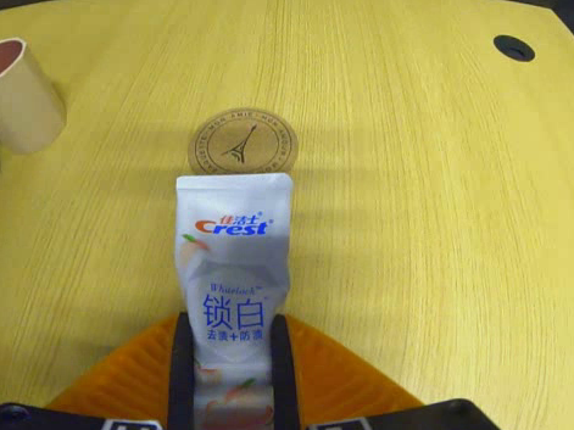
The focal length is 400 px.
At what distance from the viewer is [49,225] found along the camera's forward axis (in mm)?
284

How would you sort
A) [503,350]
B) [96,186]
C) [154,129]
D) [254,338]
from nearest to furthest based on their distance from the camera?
1. [254,338]
2. [503,350]
3. [96,186]
4. [154,129]

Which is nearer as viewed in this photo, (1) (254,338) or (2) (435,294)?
(1) (254,338)

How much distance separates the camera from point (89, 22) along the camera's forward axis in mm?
435

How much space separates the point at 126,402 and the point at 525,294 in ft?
0.922

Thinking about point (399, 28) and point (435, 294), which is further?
point (399, 28)

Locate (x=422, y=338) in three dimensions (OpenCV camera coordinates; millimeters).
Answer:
(94, 97, 246)

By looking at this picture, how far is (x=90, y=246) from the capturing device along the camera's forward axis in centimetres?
27.7

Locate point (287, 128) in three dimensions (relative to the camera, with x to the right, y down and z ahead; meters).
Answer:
(0.001, -0.086, 0.338)

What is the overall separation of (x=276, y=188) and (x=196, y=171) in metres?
0.191

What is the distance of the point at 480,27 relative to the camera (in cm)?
41.3

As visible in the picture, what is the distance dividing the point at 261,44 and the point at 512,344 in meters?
0.411

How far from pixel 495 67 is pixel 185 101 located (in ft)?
1.144

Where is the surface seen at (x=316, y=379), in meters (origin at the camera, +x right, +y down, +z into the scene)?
(0.010, 0.055, 0.105)

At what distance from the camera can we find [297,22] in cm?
41.8

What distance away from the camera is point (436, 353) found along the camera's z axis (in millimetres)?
240

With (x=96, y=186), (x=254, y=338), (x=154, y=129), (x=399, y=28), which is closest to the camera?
(x=254, y=338)

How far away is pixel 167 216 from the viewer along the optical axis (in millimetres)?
293

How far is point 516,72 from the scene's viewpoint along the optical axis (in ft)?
1.222

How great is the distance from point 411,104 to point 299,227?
17.9 centimetres

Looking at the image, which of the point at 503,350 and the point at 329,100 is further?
the point at 329,100

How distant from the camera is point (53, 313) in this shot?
0.813 ft

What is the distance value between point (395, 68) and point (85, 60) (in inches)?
14.28
